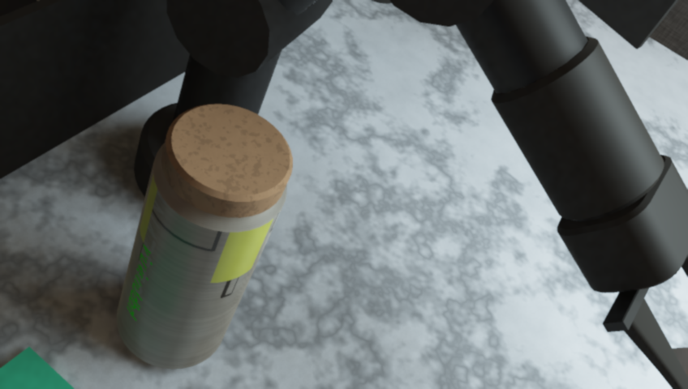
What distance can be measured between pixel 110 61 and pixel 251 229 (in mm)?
204

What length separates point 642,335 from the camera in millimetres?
371

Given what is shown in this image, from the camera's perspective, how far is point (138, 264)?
0.383m

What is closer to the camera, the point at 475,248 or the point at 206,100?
the point at 206,100

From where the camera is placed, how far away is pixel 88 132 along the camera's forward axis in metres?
0.520

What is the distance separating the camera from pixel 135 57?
1.682 ft

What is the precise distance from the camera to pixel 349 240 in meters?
0.537

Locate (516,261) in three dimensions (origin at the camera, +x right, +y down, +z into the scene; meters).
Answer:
(0.124, 0.048, 0.577)

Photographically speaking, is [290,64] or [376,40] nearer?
[290,64]

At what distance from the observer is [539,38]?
1.129 ft

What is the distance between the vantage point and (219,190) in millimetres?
327

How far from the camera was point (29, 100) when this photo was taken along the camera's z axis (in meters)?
0.448

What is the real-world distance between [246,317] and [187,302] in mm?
96

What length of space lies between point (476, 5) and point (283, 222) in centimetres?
23.7

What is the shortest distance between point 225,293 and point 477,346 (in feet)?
0.663

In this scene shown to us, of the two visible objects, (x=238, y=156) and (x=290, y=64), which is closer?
(x=238, y=156)

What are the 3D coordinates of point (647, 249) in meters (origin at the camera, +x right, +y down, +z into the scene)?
(0.136, 0.025, 0.361)
